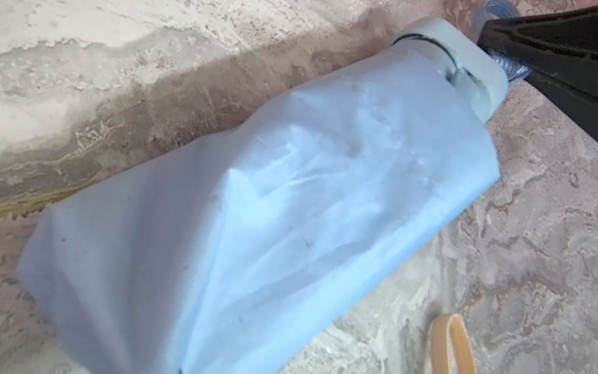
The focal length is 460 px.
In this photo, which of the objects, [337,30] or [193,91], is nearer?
[193,91]

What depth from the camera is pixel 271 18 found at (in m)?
0.20

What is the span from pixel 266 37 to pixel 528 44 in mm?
139

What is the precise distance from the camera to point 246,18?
7.62 inches

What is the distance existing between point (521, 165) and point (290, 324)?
0.846 ft

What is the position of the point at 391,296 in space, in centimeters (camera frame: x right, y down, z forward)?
(3.7, 4.4, 22.5)

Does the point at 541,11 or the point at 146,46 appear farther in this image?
the point at 541,11

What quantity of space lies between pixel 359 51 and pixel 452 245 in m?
0.10

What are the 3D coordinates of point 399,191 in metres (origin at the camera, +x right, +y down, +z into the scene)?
(0.030, 0.001, 0.165)

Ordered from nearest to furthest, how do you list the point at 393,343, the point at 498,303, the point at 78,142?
the point at 78,142 → the point at 393,343 → the point at 498,303

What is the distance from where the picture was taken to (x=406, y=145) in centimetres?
17.5

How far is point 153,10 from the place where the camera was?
0.526ft

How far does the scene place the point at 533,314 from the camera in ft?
1.01

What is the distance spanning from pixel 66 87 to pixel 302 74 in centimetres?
10.9

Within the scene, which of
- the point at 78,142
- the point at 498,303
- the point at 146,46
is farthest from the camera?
the point at 498,303

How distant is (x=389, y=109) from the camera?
0.580 ft

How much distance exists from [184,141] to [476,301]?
0.587 feet

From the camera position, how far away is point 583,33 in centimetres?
27.0

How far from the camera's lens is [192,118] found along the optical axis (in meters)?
0.17

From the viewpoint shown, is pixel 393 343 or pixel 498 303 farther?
pixel 498 303

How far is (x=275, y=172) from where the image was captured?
132 millimetres

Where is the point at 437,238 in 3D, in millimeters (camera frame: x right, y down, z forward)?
(63, 23, 258)

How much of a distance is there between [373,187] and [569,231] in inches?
9.92
